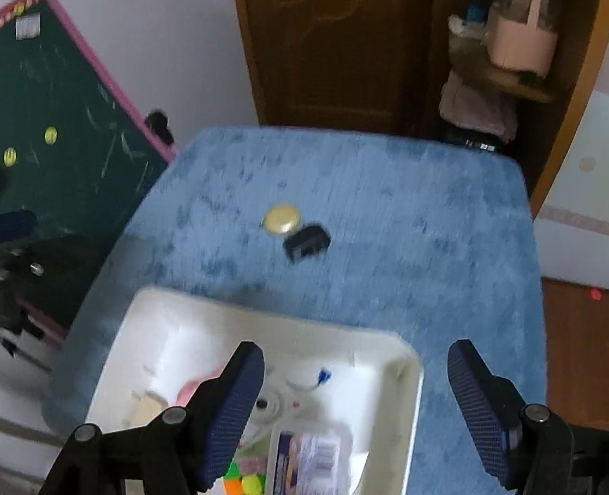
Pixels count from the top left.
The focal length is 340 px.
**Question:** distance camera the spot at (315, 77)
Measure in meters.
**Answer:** approx. 1.410 meters

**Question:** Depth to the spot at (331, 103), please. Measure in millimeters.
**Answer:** approx. 1497 millimeters

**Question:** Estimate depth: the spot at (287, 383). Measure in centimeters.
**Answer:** approx. 34.0 centimeters

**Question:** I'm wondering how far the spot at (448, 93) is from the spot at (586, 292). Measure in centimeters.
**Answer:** approx. 94.0 centimeters

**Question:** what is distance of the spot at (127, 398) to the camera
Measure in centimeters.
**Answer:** approx. 31.9 centimeters

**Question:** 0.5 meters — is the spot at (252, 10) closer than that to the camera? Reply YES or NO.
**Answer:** NO

